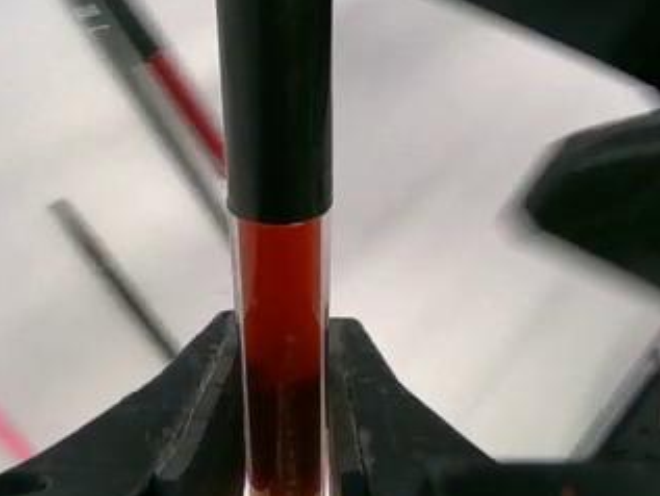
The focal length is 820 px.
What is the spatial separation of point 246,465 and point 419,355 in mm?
308

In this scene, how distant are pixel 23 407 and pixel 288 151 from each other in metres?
0.244

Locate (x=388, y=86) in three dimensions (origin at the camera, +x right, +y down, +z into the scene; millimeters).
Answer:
(30, -83, 421)

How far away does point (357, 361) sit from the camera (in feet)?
0.376

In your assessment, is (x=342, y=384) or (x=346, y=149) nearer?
(x=342, y=384)

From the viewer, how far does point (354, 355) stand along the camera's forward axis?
118mm

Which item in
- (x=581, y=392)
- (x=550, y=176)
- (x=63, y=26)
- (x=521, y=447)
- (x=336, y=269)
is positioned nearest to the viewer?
(x=550, y=176)

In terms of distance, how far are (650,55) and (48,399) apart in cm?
23.8

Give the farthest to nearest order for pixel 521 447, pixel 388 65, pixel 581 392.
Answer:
1. pixel 581 392
2. pixel 521 447
3. pixel 388 65

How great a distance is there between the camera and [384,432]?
3.50 inches

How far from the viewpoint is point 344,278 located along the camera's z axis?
0.397 metres

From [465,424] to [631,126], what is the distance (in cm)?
36.9

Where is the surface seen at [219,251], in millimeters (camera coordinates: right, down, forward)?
(-48, 1, 355)

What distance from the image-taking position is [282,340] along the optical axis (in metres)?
0.108

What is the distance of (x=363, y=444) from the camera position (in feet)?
0.282

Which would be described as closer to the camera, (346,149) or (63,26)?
(63,26)

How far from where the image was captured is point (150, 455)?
0.083 meters

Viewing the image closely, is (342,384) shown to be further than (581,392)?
No

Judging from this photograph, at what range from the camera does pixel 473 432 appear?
0.448 meters

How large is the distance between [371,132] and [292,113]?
12.87 inches

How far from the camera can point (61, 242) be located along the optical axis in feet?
1.022

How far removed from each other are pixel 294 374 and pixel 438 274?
1.090ft

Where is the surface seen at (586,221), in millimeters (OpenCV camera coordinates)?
(30, -3, 94)
